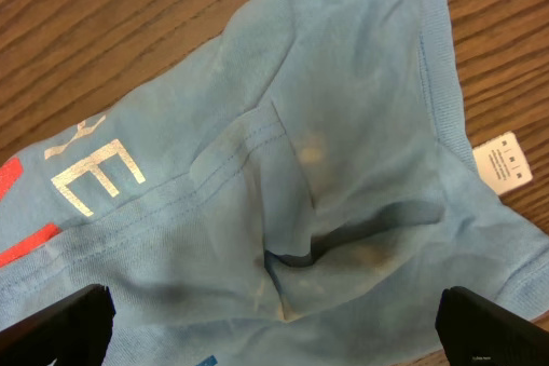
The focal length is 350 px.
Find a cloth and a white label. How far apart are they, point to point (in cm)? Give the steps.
Cloth: at (274, 207), depth: about 15.8 cm
White label: at (499, 157), depth: about 17.0 cm
Offset in the image plane: about 11.3 cm
Depth offset = 17.0 - 15.8 = 1.2 cm
Straight-line distance = sqrt(offset in the image plane^2 + depth offset^2) = sqrt(11.3^2 + 1.2^2) = 11.4 cm
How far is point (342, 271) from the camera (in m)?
0.15
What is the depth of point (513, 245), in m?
0.16
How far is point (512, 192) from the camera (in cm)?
17.1
